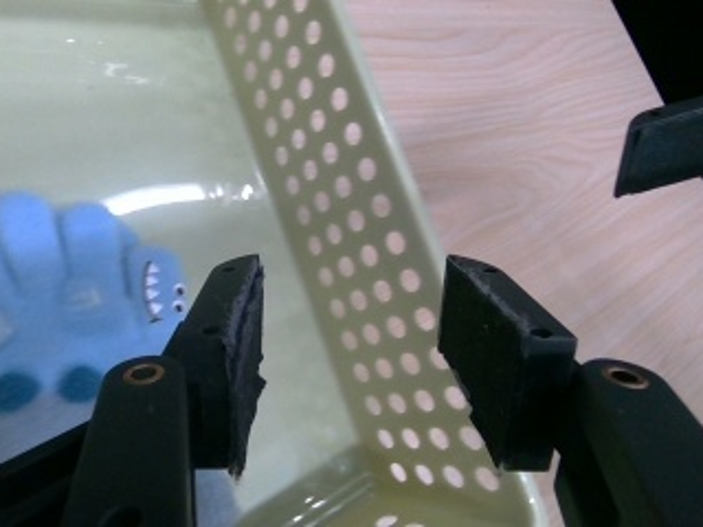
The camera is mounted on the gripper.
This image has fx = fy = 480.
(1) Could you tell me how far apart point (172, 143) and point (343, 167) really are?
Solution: About 0.084 m, straight-line.
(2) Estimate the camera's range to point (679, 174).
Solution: Its depth is about 0.152 m.
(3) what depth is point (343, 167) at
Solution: I'd estimate 0.194 m.
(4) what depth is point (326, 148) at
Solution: The depth is 0.198 m.
